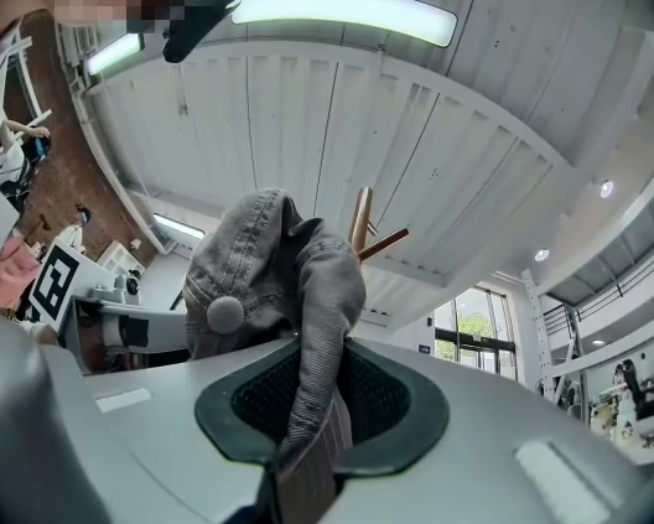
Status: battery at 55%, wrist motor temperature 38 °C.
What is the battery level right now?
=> 55%
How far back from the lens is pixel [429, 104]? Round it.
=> 3 ft
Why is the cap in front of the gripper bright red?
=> It isn't red; it's grey.
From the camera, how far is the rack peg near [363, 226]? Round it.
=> 1 ft
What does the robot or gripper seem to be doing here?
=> It seems to be handling a cap at a wooden rack, either hanging it up or taking it off.
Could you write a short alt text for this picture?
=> A fisheye view from a gripper shows a grey cap near wooden pegs in a bright, white-ceilinged indoor space.
